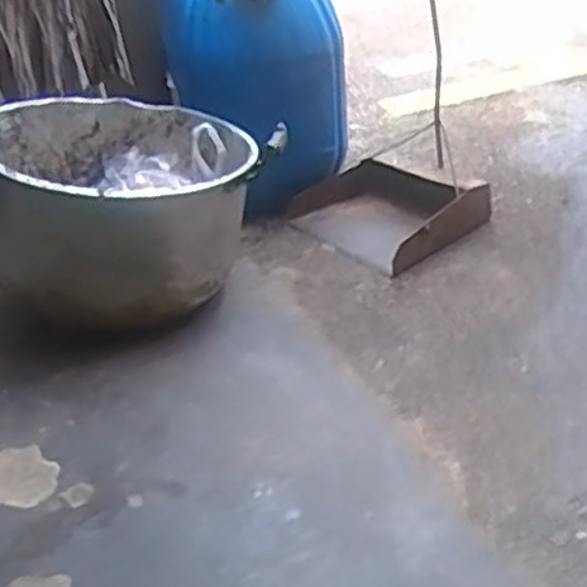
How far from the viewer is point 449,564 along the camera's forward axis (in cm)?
101.9

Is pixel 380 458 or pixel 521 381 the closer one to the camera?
pixel 380 458

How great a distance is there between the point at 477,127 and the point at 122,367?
1.415 m

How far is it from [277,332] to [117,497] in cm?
45.6

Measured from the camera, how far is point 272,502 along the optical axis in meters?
1.088

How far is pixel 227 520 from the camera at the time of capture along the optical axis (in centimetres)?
106.0

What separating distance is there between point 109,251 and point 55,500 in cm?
39.3

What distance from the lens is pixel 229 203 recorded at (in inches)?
55.44

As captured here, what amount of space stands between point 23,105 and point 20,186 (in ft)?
1.299

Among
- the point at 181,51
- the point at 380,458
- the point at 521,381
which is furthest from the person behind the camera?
the point at 181,51

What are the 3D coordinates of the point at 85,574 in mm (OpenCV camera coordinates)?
(-242, 327, 1007)

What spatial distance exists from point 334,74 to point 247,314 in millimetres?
617

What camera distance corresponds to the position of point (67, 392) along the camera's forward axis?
4.308 ft

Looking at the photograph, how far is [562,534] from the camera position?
1072mm

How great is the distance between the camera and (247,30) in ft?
5.894

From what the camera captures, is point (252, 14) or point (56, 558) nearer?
point (56, 558)

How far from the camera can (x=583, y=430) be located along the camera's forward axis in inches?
48.41

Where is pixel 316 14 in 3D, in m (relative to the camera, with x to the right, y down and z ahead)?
(0.048, -0.576, 1.755)

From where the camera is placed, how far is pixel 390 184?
1.911m

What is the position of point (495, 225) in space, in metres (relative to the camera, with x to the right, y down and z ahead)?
(0.427, -0.144, 1.817)

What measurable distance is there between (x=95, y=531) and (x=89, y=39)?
1.244 meters

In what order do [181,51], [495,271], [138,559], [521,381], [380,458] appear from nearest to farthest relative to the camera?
1. [138,559]
2. [380,458]
3. [521,381]
4. [495,271]
5. [181,51]

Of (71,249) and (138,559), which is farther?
(71,249)
